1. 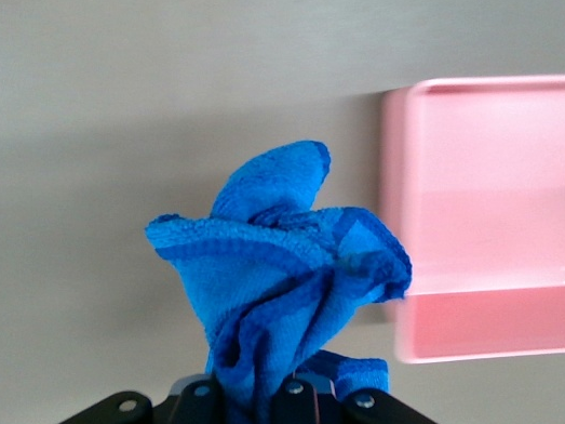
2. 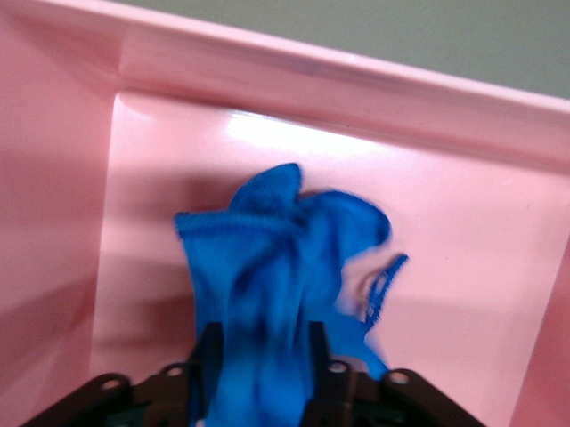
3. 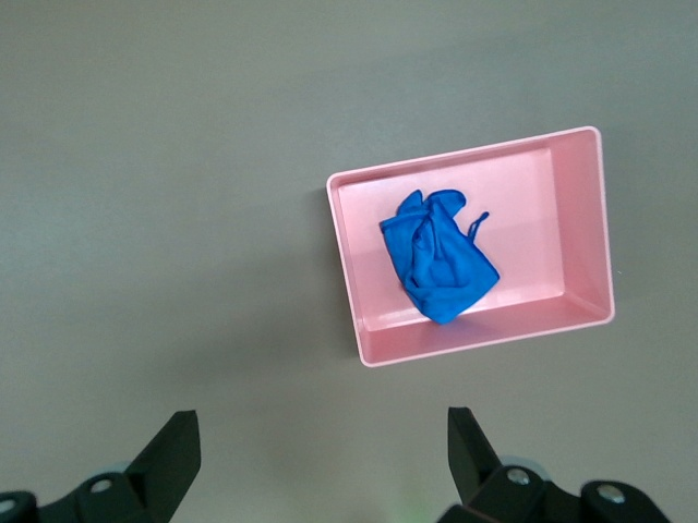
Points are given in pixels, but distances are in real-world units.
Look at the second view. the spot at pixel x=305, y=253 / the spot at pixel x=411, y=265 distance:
9 cm
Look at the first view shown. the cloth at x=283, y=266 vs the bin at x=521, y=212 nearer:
the cloth
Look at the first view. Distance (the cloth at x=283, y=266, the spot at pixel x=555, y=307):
42 cm
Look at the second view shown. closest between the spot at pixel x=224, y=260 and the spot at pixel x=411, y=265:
the spot at pixel x=224, y=260
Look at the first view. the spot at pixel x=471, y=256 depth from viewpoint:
44 cm
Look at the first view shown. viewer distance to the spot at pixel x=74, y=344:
46 cm
